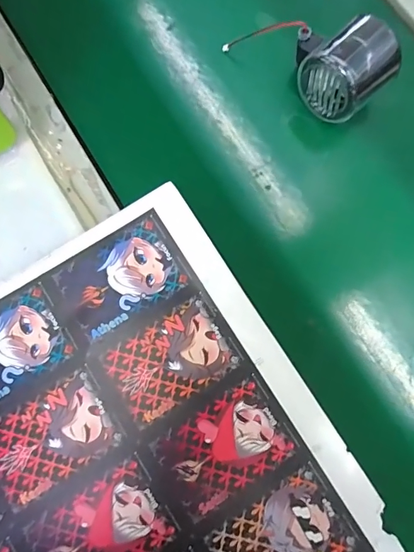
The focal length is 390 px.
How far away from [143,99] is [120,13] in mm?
83

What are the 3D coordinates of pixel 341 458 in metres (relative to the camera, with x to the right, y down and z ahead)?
(0.087, 0.118, 0.250)

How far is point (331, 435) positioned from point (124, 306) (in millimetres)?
162

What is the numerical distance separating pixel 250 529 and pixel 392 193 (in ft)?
1.594

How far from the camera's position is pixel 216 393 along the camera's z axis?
0.260 meters

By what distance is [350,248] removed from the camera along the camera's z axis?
62.8 cm

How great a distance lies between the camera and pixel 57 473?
249mm

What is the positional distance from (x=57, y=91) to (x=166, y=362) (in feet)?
0.779

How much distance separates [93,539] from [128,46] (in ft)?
1.227

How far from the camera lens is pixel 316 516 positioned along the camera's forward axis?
246 millimetres

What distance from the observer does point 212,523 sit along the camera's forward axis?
0.803 ft

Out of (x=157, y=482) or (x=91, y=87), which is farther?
(x=91, y=87)

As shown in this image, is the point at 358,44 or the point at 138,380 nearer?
the point at 138,380

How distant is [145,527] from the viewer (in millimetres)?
243

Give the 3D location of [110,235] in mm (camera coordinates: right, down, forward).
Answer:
(-70, -29, 282)

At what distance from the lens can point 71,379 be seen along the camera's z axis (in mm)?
261

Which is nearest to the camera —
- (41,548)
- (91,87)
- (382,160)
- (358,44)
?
(41,548)

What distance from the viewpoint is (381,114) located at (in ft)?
1.648

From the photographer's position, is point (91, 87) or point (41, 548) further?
point (91, 87)

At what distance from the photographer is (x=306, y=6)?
0.359 metres

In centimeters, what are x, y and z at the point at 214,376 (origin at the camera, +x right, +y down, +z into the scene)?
(0.5, 6.8, 26.2)

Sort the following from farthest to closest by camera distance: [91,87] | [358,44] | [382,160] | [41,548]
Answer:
1. [382,160]
2. [91,87]
3. [358,44]
4. [41,548]

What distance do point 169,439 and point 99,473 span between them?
4.9 centimetres
